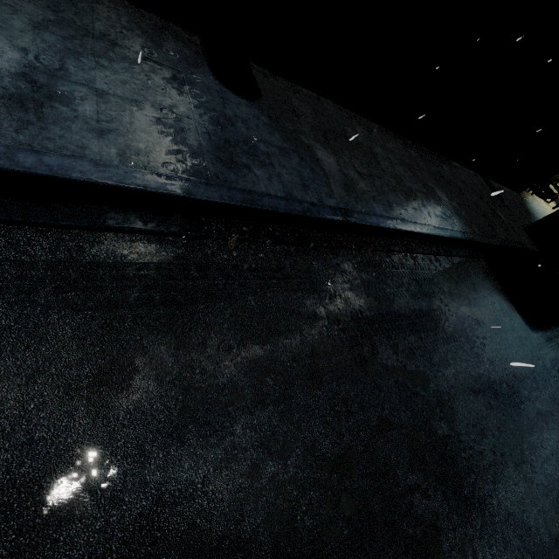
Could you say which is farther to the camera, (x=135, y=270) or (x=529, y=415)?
(x=529, y=415)

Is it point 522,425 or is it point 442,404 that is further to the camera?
point 522,425

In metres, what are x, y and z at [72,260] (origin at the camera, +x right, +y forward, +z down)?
(-1.97, 2.67, -0.18)

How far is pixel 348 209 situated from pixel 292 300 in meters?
2.44

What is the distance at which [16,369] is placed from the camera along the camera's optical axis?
6.89ft

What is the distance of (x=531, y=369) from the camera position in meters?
6.61

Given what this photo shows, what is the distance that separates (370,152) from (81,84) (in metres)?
6.32

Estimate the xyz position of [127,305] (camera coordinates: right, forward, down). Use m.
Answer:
(-1.48, 2.72, 0.25)

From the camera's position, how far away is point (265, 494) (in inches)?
100

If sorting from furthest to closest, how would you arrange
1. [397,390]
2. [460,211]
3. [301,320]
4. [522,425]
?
1. [460,211]
2. [522,425]
3. [397,390]
4. [301,320]

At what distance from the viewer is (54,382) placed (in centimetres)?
218

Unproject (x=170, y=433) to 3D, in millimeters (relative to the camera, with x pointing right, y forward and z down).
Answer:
(-934, 2400, 1324)

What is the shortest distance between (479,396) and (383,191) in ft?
15.0

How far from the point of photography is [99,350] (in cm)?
243

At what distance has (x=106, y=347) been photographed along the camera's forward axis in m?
2.47

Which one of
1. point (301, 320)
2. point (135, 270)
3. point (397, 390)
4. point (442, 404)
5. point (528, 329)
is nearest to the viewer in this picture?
point (135, 270)

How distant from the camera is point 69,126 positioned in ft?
10.0

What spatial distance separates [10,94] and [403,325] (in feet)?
19.5

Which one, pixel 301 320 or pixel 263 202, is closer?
pixel 301 320

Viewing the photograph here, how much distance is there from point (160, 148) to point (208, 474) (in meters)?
3.66

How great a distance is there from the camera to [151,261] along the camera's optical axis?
3.07m

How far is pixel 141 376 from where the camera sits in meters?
2.49

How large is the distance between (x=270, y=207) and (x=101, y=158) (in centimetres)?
211
